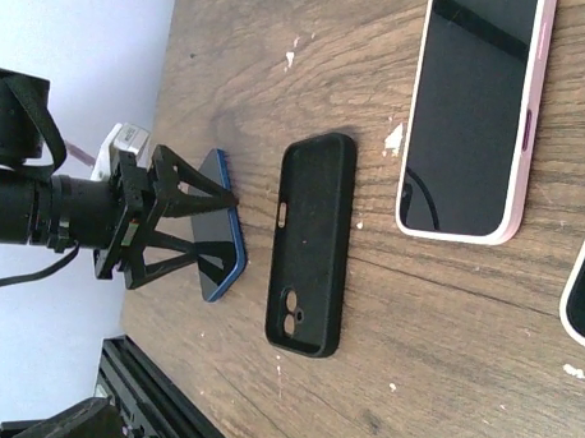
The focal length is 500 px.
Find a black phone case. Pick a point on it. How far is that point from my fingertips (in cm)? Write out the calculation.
Where the fingertips would meet: pixel (355, 430), depth ~ 9.5 cm
Black phone case: pixel (312, 238), depth ~ 35.4 cm
Ahead = object depth - fingertip depth = 35.4 - 9.5 = 25.9 cm
Right of the fingertips ~ -2.6 cm
Down from the fingertips ~ -4.3 cm
Straight-line distance = sqrt(ahead**2 + right**2 + down**2) = sqrt(25.9**2 + (-2.6)**2 + (-4.3)**2) = 26.4 cm
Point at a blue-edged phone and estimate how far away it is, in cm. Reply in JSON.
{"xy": [217, 227], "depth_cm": 46.9}
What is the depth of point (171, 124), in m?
0.629
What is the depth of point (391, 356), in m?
0.288
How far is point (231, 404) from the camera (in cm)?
42.7
